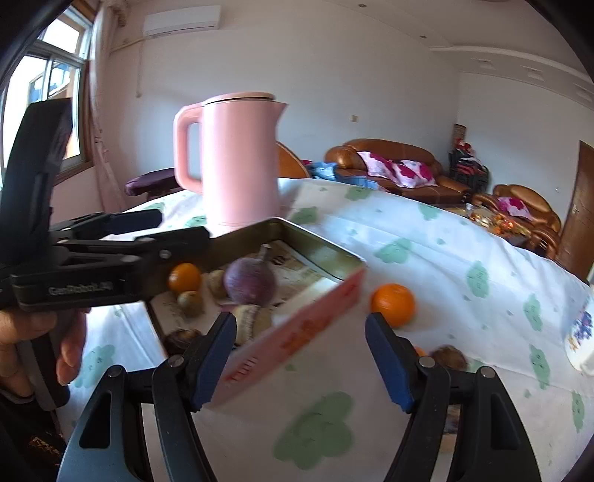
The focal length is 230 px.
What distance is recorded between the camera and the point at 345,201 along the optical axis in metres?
0.40

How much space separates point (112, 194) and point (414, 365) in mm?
2472

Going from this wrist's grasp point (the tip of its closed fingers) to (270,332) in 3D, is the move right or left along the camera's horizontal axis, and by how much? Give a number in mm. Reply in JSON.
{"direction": "left", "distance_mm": 21}

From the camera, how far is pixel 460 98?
108.82 inches

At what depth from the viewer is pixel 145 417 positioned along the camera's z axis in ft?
0.36

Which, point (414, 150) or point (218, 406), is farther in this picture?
point (414, 150)

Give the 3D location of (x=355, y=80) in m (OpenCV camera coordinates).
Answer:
(0.706, -2.230, 2.202)

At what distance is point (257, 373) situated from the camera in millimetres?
153

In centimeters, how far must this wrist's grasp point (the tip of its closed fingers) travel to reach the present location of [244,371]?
6.0

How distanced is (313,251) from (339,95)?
282.1cm

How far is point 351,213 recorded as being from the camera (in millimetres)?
385

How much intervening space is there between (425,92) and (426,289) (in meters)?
4.03

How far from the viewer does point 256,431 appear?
0.399 feet

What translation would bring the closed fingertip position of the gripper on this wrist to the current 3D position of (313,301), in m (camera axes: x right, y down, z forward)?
(0.009, -0.001, 0.042)

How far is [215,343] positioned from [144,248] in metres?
0.06

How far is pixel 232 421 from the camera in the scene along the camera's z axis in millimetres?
126

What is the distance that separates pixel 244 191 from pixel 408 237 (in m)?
0.27

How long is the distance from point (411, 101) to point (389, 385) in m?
3.86

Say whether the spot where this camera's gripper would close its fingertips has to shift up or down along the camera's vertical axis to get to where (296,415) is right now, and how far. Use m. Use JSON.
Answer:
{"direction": "down", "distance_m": 0.078}

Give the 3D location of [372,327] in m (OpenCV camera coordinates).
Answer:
(0.036, 0.036, 0.105)

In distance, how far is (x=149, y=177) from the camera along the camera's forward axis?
1.64 m

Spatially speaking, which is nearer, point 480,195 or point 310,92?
point 310,92

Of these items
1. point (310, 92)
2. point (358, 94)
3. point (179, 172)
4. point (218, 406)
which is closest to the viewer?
point (218, 406)

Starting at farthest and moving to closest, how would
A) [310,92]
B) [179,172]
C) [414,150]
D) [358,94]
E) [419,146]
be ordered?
[419,146] > [414,150] > [358,94] > [310,92] > [179,172]

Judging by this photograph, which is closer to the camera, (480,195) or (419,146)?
(480,195)

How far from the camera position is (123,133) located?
1.53 meters

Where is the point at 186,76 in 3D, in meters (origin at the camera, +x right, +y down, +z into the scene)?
(-1.139, -1.790, 1.536)
